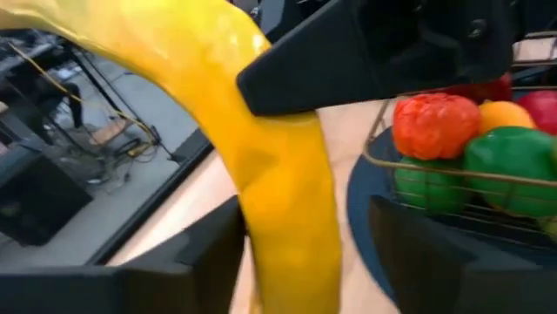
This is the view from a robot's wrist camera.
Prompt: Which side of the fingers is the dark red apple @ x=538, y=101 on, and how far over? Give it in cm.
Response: 25.7 centimetres right

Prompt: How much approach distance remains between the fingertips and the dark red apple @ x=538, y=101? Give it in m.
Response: roughly 0.198 metres

